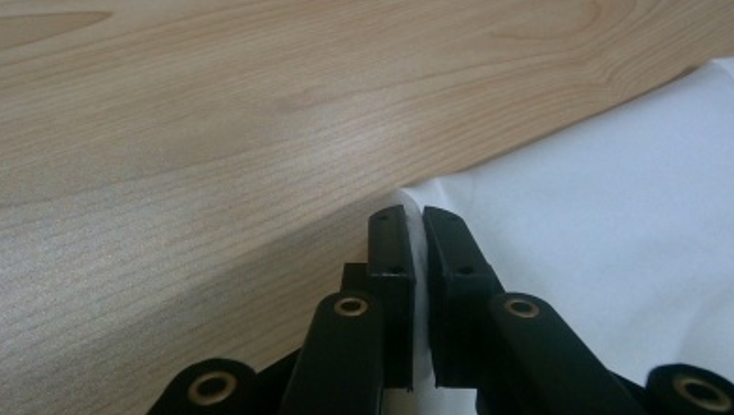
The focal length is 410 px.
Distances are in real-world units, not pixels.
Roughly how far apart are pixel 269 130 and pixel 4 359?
0.296ft

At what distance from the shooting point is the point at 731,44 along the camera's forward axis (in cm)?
27.7

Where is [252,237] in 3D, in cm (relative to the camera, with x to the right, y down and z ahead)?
(-3.4, 0.9, 12.2)

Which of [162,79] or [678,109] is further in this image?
[678,109]

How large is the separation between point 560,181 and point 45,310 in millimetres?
177

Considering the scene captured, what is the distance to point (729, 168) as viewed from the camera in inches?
8.11

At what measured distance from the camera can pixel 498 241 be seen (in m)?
0.139

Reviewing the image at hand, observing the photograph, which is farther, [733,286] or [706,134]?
[706,134]

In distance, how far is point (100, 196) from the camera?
0.373 feet

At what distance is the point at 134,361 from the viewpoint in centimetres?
10.1

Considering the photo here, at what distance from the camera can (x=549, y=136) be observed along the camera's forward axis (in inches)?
7.10

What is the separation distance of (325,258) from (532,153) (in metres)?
0.101

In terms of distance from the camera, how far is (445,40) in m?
0.185

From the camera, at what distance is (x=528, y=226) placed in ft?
0.494

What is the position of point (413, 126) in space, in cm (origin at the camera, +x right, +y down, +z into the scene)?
(1.8, -3.1, 15.9)

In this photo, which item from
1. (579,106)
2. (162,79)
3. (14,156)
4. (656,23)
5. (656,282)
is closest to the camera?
(14,156)

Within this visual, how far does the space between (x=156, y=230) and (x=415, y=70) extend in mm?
117

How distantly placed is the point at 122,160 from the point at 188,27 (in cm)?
5.7

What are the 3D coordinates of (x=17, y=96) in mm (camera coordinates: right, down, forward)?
(-100, -32, 117)

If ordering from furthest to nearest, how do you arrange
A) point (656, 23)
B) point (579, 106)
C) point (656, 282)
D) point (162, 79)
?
point (656, 23)
point (579, 106)
point (656, 282)
point (162, 79)

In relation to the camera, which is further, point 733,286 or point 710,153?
point 710,153

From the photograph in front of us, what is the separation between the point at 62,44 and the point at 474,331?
0.481ft

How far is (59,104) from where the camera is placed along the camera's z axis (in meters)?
0.120
